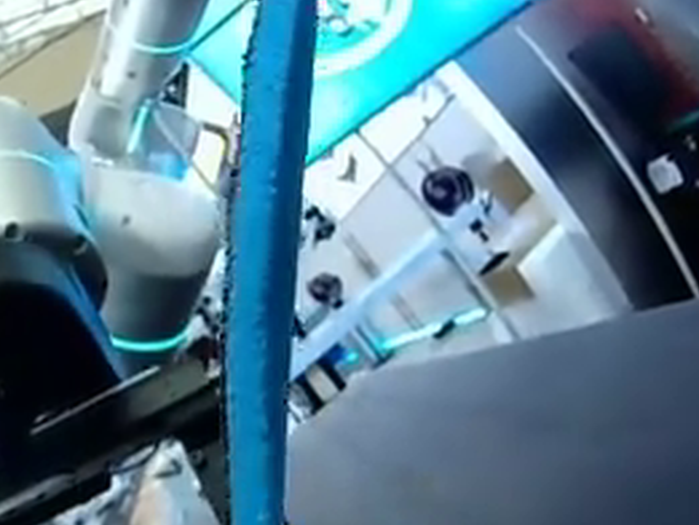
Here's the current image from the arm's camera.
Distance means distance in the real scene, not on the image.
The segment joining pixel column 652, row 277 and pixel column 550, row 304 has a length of 41 cm.
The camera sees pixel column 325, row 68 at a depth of 146 cm.
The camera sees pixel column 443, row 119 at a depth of 347 cm.
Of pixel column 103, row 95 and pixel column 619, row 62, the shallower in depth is pixel column 103, row 95.
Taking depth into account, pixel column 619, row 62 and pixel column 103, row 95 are 173 cm apart.
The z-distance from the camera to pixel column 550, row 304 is 197 cm.
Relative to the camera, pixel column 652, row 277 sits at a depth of 186 cm.
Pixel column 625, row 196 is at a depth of 181 cm.
